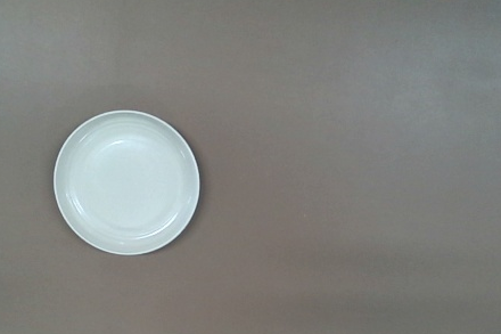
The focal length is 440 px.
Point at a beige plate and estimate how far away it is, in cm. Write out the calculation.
Location: (126, 181)
Edges: (54, 182), (199, 182)
Size in pixels = 199 - 54 = 145 px
Real size ≈ 20.1 cm
Distance from the camera = focal length · real size / size in pixels = 440 · 20.1 / 145 = 61.0 cm
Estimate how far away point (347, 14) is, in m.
0.586
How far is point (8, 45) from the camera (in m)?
0.586
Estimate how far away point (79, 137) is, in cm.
59.8
